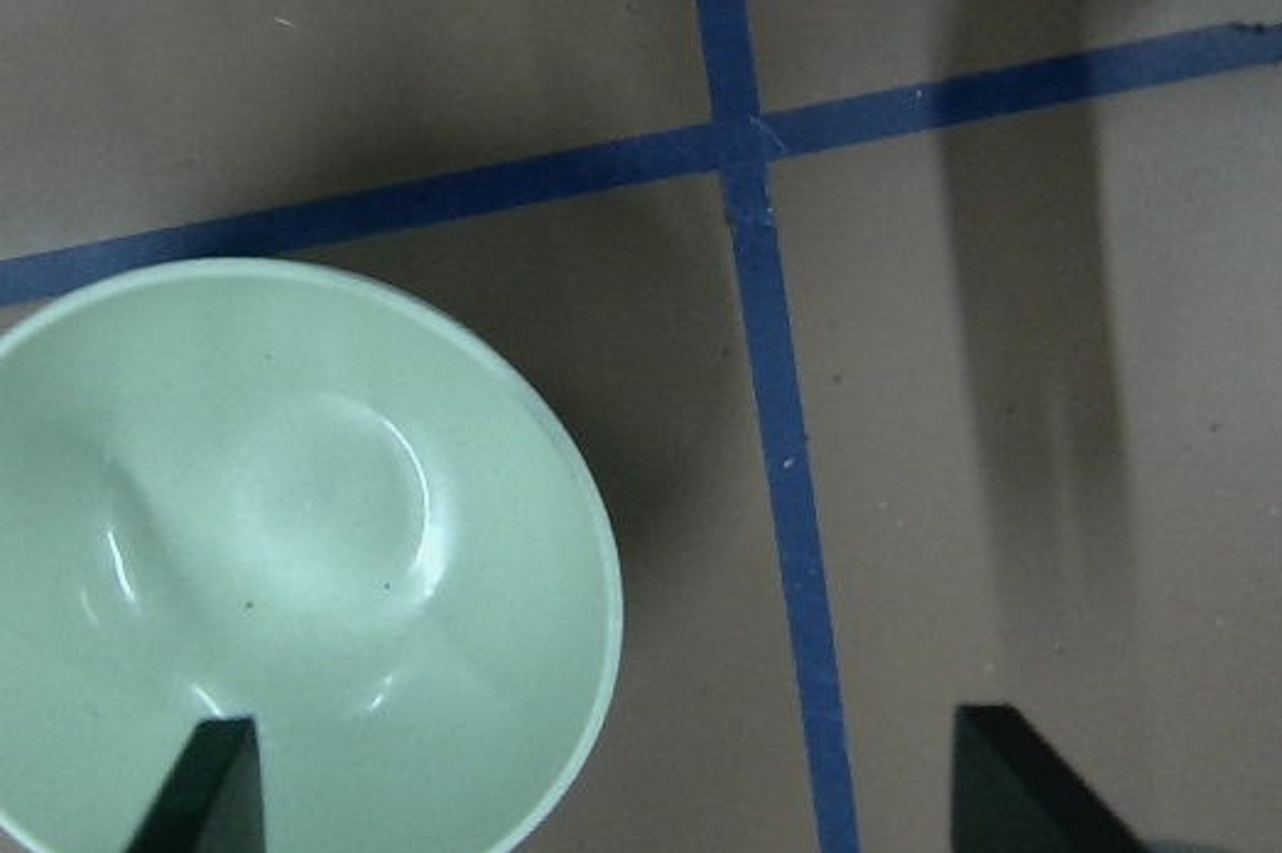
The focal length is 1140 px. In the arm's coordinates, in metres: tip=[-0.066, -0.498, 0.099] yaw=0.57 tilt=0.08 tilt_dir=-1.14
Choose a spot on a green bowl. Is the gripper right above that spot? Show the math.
Green bowl: at (229, 486)
Going straight down, the gripper lands at: (583, 599)
Gap right in the image ≈ -0.078 m
Gap up in the image ≈ 0.005 m
Image right, in the arm's axes = (cos(yaw), sin(yaw)) = (cos(0.57), sin(0.57)) = (0.842, 0.540)
Image up, in the arm's axes = (-sin(yaw), cos(yaw)) = (-0.540, 0.842)
Move = gap right × image right + gap up × image up = -0.078 × (0.842, 0.540) + 0.005 × (-0.540, 0.842) = (-0.068, -0.038) m
Target = tip + move = (-0.066, -0.498) + (-0.068, -0.038) = (-0.134, -0.536) m
Distance to move = √((-0.068)² + (-0.038)²) = 0.078 m
Lined up (within 0.02 m)? 0.078 ≥ 0.02, so no
